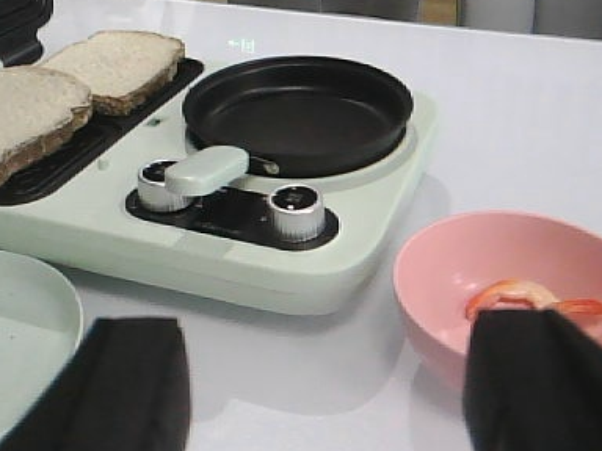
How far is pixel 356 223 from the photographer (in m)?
0.452

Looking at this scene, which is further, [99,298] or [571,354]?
[99,298]

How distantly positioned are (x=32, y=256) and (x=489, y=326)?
424mm

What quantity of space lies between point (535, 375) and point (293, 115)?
1.614ft

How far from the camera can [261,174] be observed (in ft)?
1.624

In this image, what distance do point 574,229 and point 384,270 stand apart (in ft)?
0.405

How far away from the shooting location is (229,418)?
0.411 metres

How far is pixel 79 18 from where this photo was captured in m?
0.931

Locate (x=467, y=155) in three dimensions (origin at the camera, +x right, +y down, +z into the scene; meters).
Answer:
(0.139, -0.058, 0.637)

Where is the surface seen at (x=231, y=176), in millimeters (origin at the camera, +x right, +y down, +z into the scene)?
(-40, -28, 438)

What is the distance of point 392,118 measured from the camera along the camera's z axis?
0.553 meters

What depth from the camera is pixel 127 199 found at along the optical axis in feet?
1.544

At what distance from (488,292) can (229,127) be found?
8.66 inches

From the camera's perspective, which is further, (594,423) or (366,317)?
(366,317)

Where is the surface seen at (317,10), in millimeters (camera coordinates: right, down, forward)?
(40, -523, 1839)

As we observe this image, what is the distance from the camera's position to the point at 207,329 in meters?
0.465

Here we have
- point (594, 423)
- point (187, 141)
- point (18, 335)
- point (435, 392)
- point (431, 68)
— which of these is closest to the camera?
point (594, 423)

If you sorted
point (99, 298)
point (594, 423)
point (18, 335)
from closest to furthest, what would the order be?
point (594, 423), point (18, 335), point (99, 298)

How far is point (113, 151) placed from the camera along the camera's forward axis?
0.526 m

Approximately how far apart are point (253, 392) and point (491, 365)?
0.335 metres

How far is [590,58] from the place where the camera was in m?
0.806

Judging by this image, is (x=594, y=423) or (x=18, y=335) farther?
(x=18, y=335)

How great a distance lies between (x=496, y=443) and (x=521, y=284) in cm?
37.5
